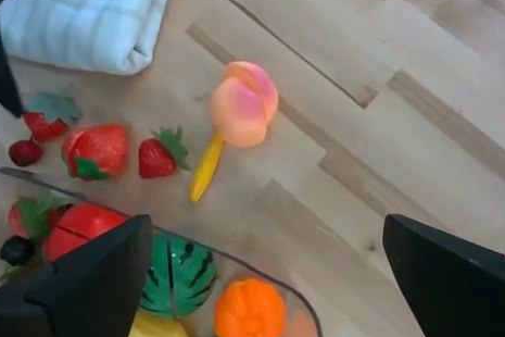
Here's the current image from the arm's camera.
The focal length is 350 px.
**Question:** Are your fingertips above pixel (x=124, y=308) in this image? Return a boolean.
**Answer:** True

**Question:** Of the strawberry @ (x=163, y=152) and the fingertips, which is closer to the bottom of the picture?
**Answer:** The fingertips

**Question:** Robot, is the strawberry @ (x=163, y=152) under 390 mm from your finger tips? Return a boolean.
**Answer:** True

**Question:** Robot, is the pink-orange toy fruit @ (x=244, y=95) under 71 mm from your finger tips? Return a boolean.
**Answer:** False

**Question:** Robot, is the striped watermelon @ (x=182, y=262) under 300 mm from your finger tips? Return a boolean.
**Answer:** True

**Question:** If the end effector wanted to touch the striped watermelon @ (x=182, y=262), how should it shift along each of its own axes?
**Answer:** 51 mm to the left; 81 mm down; 98 mm forward

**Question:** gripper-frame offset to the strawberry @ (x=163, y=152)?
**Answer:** 74 mm to the left; 27 mm down; 161 mm forward

